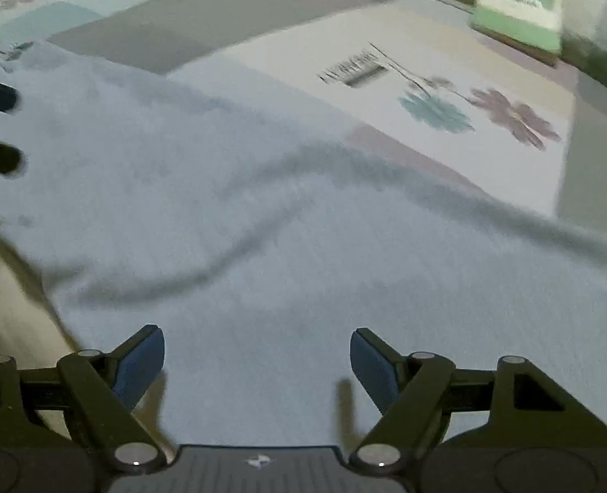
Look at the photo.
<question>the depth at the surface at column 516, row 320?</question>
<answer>About 20.6 centimetres.</answer>
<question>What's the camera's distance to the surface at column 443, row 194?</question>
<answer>About 26.0 centimetres.</answer>
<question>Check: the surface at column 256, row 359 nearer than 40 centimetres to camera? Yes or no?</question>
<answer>Yes.</answer>
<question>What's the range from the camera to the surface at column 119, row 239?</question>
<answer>About 20.8 centimetres.</answer>
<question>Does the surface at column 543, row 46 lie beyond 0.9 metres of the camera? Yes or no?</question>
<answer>No.</answer>
